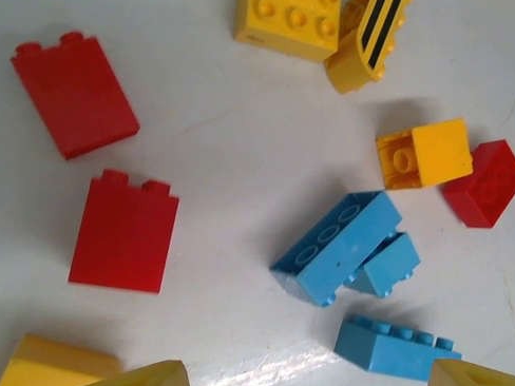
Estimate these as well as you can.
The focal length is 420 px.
**If the photo were cut along a vertical line running between the light blue brick at (390, 264) and the yellow brick at (287, 12), which piece would hold the light blue brick at (390, 264), the right or left one?**
Right.

**If the light blue brick at (390, 264) slid into the yellow brick at (287, 12), which way would the yellow brick at (287, 12) get knocked from the camera's view, right or left?**
Left.

**If the screen darkens row by row starting at the bottom, which of the yellow brick at (287, 12) or the light blue brick at (390, 264) goes dark first?**
The light blue brick.

**With scissors working up from the picture's bottom, which of the light blue brick at (390, 264) or the yellow brick at (287, 12) do they reach first?**
The light blue brick.

